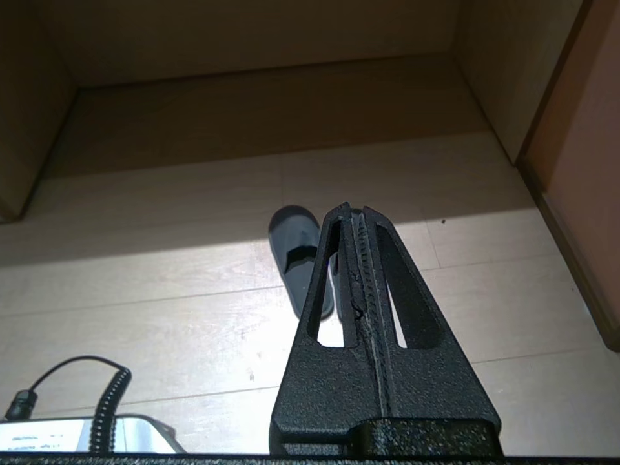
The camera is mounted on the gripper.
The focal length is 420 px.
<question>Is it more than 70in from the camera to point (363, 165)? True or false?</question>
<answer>false</answer>
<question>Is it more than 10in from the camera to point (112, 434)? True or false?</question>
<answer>true</answer>
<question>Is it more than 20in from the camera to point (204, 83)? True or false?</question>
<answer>true</answer>
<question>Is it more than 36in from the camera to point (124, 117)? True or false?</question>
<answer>true</answer>
